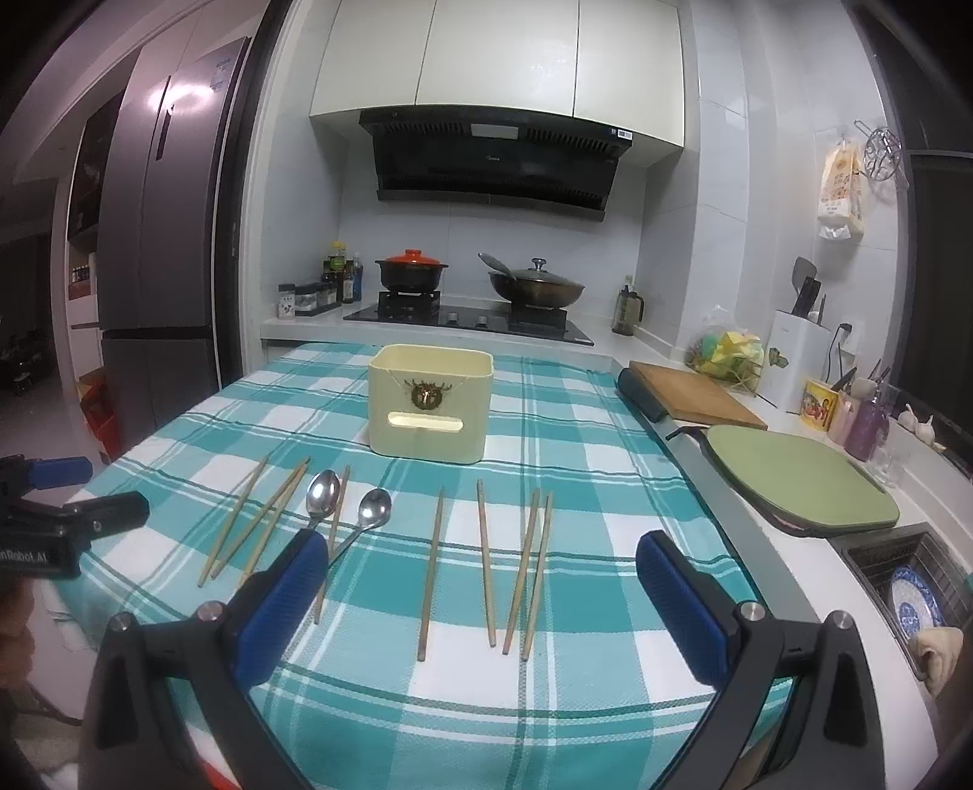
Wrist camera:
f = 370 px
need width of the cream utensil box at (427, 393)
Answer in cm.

15.4cm

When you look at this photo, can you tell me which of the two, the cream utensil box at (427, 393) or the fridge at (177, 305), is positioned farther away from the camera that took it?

the fridge

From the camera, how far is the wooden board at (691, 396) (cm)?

63.1cm

